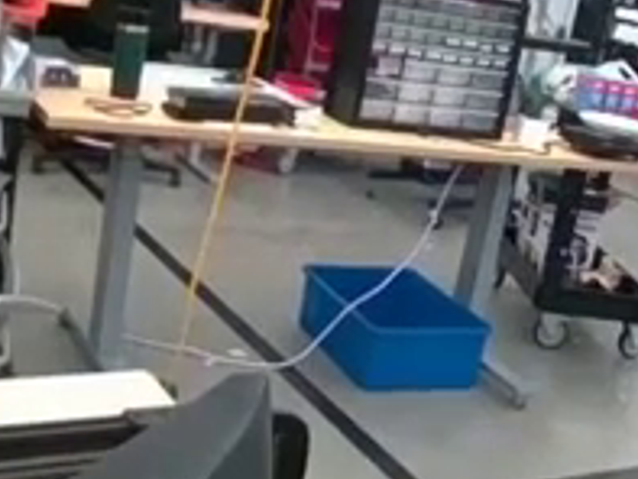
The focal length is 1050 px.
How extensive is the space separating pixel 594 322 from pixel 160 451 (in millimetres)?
3867

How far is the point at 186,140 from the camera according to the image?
2.38m

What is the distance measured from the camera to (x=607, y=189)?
3.46 metres

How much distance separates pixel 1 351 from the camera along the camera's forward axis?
2710 millimetres

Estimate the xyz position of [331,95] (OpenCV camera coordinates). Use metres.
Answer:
(0.041, -0.393, 2.855)

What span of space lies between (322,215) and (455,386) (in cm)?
171.4

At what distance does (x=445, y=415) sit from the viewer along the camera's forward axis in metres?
2.94

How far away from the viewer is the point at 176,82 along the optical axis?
261.9 cm

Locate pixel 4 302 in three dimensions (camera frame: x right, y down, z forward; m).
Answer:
(-0.754, 0.153, 2.561)

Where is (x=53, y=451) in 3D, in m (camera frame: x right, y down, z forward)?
(-0.189, 0.153, 0.760)

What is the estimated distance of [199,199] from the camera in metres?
4.65

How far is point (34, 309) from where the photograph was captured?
3234mm

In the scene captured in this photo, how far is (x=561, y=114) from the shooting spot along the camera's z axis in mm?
3163

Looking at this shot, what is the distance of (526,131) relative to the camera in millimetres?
3072
